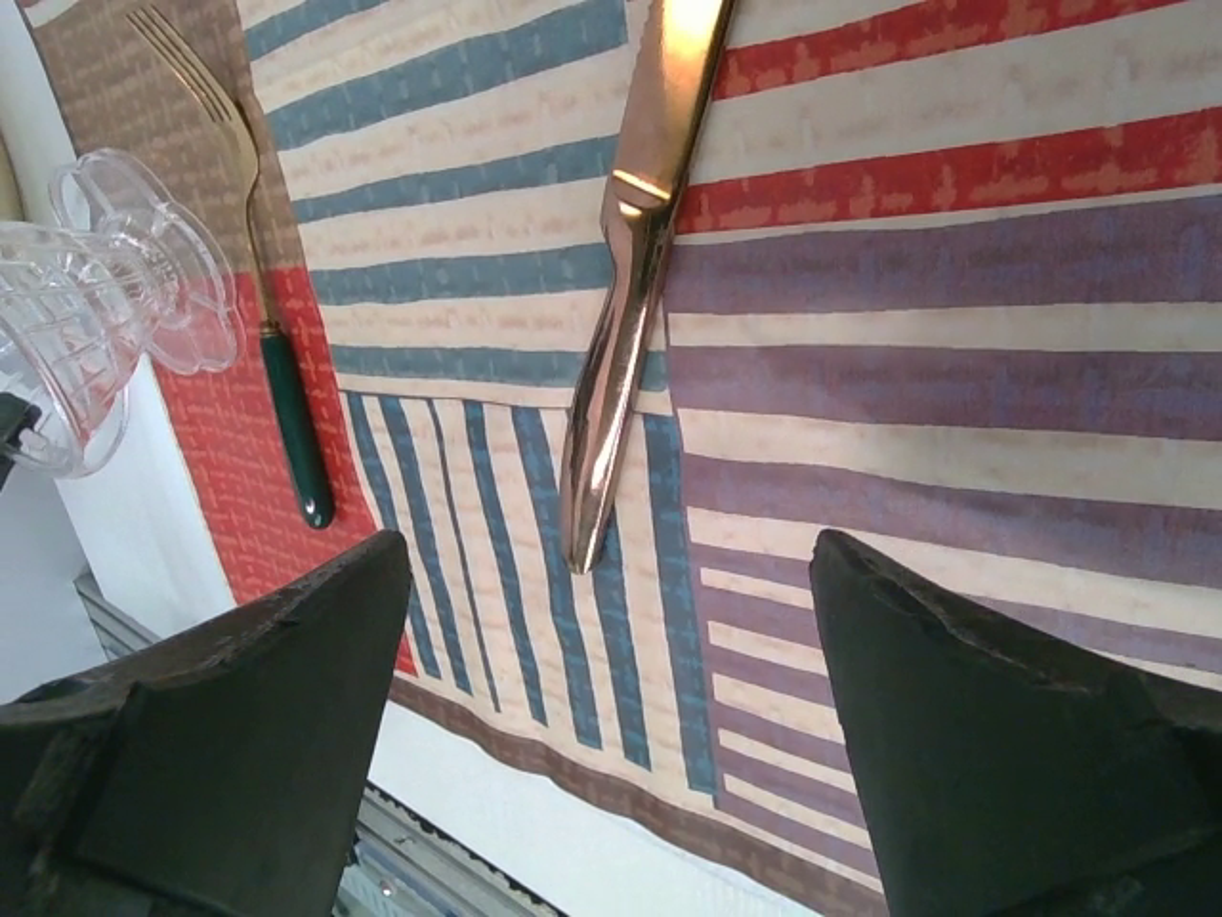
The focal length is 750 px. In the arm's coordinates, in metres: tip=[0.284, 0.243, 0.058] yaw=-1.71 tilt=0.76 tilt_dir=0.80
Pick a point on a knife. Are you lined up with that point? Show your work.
Knife: pixel (684, 29)
Where the gripper would land if lowered vertically: (726, 456)
Gap right in the picture ≈ -0.015 m
Gap up in the picture ≈ 0.092 m
Picture right, in the arm's axes = (cos(yaw), sin(yaw)) = (cos(-1.71), sin(-1.71)) = (-0.139, -0.990)
Picture up, in the arm's axes = (-sin(yaw), cos(yaw)) = (0.990, -0.139)
Move = gap right * picture right + gap up * picture up = -0.015 * (-0.139, -0.990) + 0.092 * (0.990, -0.139) = (0.093, 0.002) m
Target = tip + move = (0.284, 0.243) + (0.093, 0.002) = (0.377, 0.245) m
Distance to move = sqrt(0.093^2 + 0.002^2) = 0.093 m
Lined up (within 0.02 m)? 0.093 >= 0.02, so no
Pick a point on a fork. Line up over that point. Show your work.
Fork: pixel (298, 434)
Where the gripper would land if lowered vertically: (726, 456)
Gap right in the picture ≈ -0.187 m
Gap up in the picture ≈ -0.044 m (measured parallel to the ground, though from here the point appears above the landing spot)
Picture right, in the arm's axes = (cos(yaw), sin(yaw)) = (cos(-1.71), sin(-1.71)) = (-0.139, -0.990)
Picture up, in the arm's axes = (-sin(yaw), cos(yaw)) = (0.990, -0.139)
Move = gap right * picture right + gap up * picture up = -0.187 * (-0.139, -0.990) + (-0.044) * (0.990, -0.139) = (-0.018, 0.191) m
Target = tip + move = (0.284, 0.243) + (-0.018, 0.191) = (0.266, 0.434) m
Distance to move = sqrt((-0.018)^2 + 0.191^2) = 0.192 m
Lined up already (within 0.02 m)? 0.192 >= 0.02, so no
